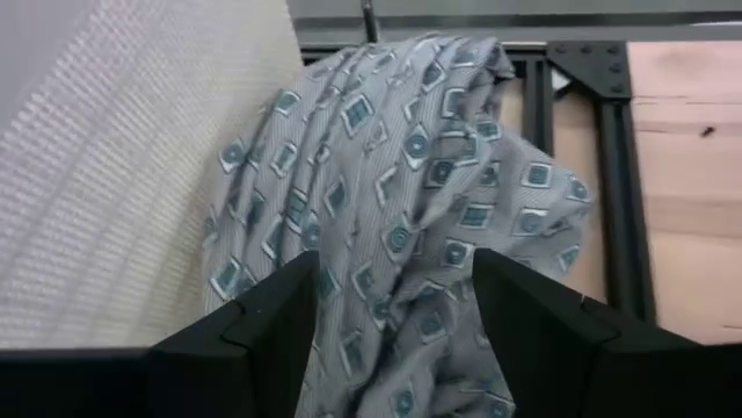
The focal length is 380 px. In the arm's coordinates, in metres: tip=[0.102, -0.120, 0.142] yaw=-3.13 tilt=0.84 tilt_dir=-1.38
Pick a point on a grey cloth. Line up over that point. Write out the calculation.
Grey cloth: pixel (394, 262)
Going straight down, the gripper lands at: (428, 330)
Offset right in the picture ≈ -0.012 m
Offset up in the picture ≈ 0.025 m
Picture right, in the arm's axes = (cos(yaw), sin(yaw)) = (cos(-3.13), sin(-3.13)) = (-1.000, -0.012)
Picture up, in the arm's axes = (-sin(yaw), cos(yaw)) = (0.012, -1.000)
Move = offset right · picture right + offset up · picture up = -0.012 · (-1.000, -0.012) + 0.025 · (0.012, -1.000) = (0.012, -0.025) m
Target = tip + move = (0.102, -0.120) + (0.012, -0.025) = (0.114, -0.145) m
Distance to move = √(0.012² + (-0.025)²) = 0.028 m
Lined up to begin with (within 0.02 m)? 0.028 ≥ 0.02, so no
